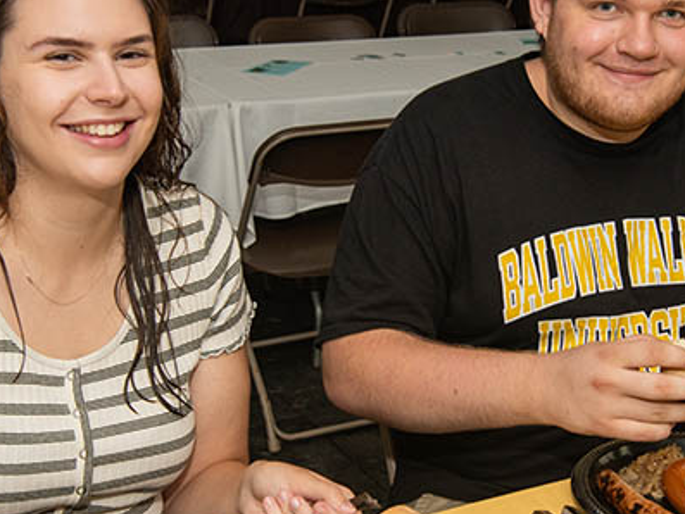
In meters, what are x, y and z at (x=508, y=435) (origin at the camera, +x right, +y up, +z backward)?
(0.26, -0.28, -1.70)

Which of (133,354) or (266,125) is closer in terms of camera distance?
(133,354)

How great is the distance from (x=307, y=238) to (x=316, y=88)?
0.56 m

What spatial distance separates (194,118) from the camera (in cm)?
332

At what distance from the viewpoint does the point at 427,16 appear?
5.10 meters

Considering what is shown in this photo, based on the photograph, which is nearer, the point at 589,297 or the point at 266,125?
the point at 589,297

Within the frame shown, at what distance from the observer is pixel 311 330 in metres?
4.01

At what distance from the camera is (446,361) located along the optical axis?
1.52 meters

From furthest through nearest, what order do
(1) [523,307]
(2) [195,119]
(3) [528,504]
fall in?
(2) [195,119], (1) [523,307], (3) [528,504]

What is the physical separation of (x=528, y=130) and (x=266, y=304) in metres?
2.59

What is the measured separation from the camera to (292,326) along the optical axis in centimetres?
405

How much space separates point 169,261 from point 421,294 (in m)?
0.39

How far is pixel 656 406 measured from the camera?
50.2 inches

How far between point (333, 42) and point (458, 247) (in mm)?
2931

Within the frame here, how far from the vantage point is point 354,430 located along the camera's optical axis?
3325 millimetres

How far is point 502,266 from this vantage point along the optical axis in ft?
5.55

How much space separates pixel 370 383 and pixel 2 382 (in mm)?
508

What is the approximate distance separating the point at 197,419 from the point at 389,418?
283mm

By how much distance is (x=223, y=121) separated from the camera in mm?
3379

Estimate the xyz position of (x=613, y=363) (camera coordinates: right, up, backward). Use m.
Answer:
(0.32, -0.13, -1.28)

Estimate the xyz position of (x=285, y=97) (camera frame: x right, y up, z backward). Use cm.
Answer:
(-18, 51, -348)

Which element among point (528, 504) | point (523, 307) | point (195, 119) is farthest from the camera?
point (195, 119)
